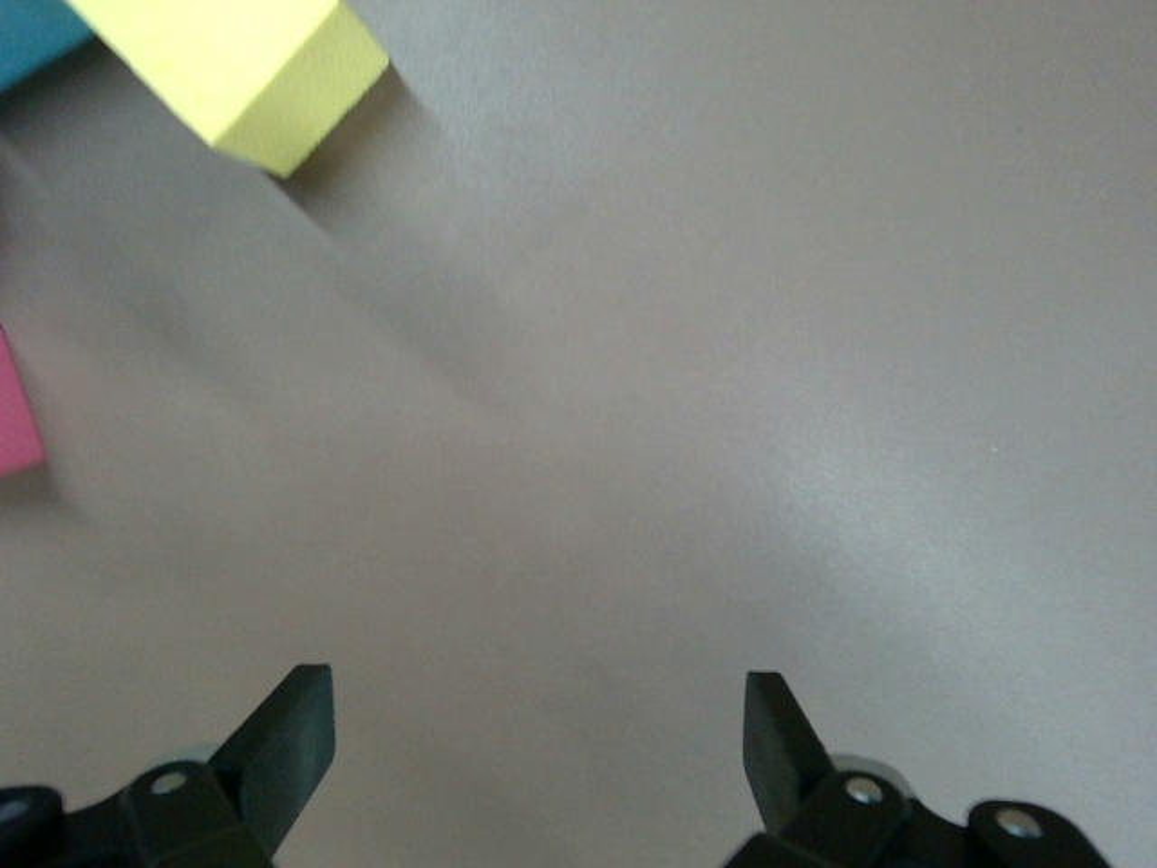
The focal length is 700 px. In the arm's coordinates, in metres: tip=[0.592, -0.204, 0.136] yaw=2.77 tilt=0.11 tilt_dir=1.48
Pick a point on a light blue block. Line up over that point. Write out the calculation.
Light blue block: pixel (42, 31)
Spot straight below the gripper: (550, 523)
Gap right in the picture ~ -0.171 m
Gap up in the picture ~ 0.191 m
Picture right, in the arm's axes = (cos(yaw), sin(yaw)) = (cos(2.77), sin(2.77)) = (-0.932, 0.363)
Picture up, in the arm's axes = (-sin(yaw), cos(yaw)) = (-0.363, -0.932)
Move = gap right * picture right + gap up * picture up = -0.171 * (-0.932, 0.363) + 0.191 * (-0.363, -0.932) = (0.090, -0.240) m
Goal = tip + move = (0.592, -0.204) + (0.090, -0.240) = (0.682, -0.444) m
Distance to move = sqrt(0.090**2 + (-0.240)**2) = 0.256 m
Already lined up (within 0.02 m)? 0.256 >= 0.02, so no
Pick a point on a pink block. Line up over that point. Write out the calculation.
Pink block: pixel (22, 451)
Spot straight below the gripper: (550, 523)
Gap right in the picture ~ -0.212 m
Gap up in the picture ~ 0.041 m
Picture right, in the arm's axes = (cos(yaw), sin(yaw)) = (cos(2.77), sin(2.77)) = (-0.932, 0.363)
Picture up, in the arm's axes = (-sin(yaw), cos(yaw)) = (-0.363, -0.932)
Move = gap right * picture right + gap up * picture up = -0.212 * (-0.932, 0.363) + 0.041 * (-0.363, -0.932) = (0.183, -0.115) m
Goal = tip + move = (0.592, -0.204) + (0.183, -0.115) = (0.775, -0.319) m
Distance to move = sqrt(0.183**2 + (-0.115)**2) = 0.216 m
Already lined up (within 0.02 m)? 0.216 >= 0.02, so no
